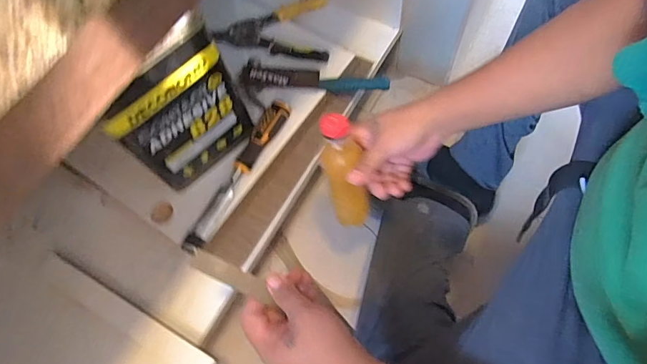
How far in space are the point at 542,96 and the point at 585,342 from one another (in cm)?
24.3

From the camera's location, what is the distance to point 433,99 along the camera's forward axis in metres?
0.458

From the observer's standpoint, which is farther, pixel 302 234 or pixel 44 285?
pixel 302 234

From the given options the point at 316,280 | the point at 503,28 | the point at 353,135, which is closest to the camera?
the point at 353,135

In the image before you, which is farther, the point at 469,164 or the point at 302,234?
the point at 302,234

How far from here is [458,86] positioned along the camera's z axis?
447mm

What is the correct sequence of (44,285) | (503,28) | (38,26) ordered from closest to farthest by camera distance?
(38,26) < (44,285) < (503,28)

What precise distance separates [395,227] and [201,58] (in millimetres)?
372

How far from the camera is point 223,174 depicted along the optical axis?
65.4 centimetres

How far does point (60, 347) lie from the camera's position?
0.628m

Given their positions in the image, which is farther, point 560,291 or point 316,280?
point 316,280

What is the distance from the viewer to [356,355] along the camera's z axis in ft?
1.255

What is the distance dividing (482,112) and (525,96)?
0.046 meters

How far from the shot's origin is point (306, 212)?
807 mm

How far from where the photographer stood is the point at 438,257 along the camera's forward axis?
0.640 metres

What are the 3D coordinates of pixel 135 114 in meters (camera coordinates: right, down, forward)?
(-0.216, -0.078, 0.494)

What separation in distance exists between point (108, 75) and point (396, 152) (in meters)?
0.307

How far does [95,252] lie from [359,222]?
421 millimetres

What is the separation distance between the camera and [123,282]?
2.166ft

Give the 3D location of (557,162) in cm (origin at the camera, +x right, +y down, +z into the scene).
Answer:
(44.2, -3.7, 75.5)

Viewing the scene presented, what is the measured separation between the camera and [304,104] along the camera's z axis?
2.274 ft

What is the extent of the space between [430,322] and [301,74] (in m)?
0.444

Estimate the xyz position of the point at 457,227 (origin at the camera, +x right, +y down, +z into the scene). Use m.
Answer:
(0.224, 0.076, 0.678)
